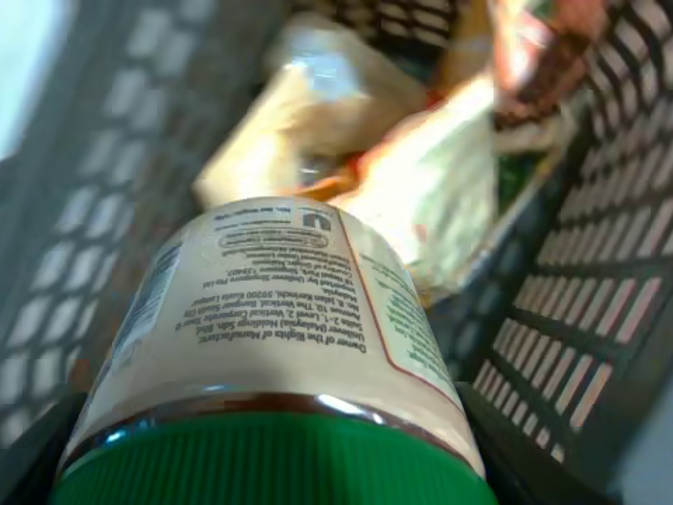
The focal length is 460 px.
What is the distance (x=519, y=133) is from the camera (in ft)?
1.039

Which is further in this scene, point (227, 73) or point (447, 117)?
point (227, 73)

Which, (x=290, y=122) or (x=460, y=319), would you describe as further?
(x=460, y=319)

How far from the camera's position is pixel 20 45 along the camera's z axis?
0.339m

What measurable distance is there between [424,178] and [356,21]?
5.70 inches

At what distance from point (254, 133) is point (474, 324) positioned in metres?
0.225

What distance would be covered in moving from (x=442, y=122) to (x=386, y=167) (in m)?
0.039

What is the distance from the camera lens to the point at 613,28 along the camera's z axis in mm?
280

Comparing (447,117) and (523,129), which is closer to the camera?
(447,117)

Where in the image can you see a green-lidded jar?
(262, 309)

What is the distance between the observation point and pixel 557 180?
350mm

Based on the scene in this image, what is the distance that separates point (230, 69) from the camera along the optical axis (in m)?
0.312

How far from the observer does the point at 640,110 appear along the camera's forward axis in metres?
0.273

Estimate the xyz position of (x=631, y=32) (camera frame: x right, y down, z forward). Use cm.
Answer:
(16.4, -12.3, 26.9)

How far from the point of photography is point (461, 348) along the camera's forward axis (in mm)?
377

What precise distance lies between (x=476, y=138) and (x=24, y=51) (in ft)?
1.158

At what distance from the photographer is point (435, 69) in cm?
33.1

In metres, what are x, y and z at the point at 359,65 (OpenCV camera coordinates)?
(0.014, -0.123, 0.303)
